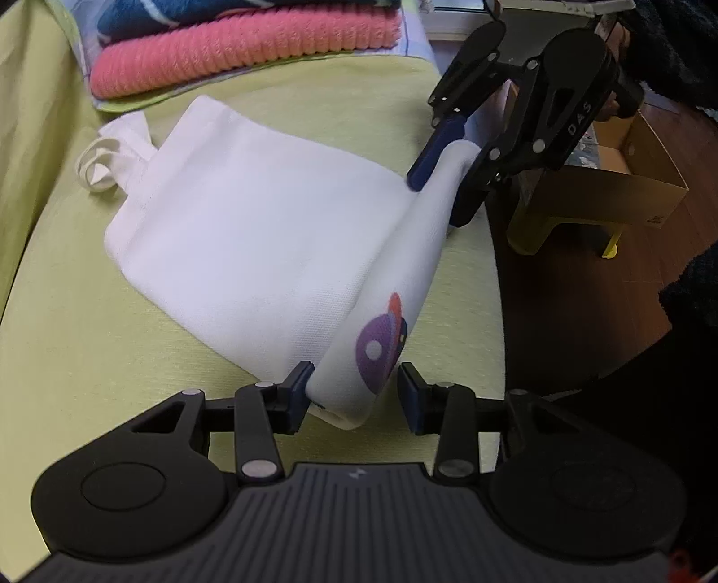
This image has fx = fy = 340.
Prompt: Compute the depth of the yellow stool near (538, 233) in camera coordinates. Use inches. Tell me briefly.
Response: About 21.8 inches from the camera.

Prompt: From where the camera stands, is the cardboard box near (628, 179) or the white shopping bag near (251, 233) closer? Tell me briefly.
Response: Pretty sure it's the white shopping bag.

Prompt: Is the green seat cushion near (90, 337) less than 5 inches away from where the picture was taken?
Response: No.

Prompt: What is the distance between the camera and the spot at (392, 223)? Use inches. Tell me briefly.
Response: I'd say 7.8 inches.

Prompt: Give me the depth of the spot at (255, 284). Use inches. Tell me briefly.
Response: Roughly 7.5 inches from the viewpoint.

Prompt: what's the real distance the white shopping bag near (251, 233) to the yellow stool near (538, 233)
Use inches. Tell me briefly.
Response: 21.0 inches

